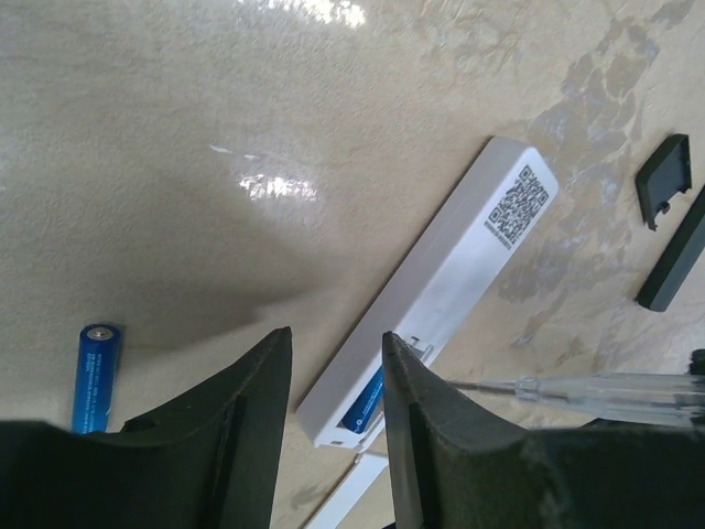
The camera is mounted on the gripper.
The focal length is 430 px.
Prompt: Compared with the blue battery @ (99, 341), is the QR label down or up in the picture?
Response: up

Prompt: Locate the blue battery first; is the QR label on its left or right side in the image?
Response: right

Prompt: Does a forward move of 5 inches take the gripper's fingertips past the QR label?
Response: yes

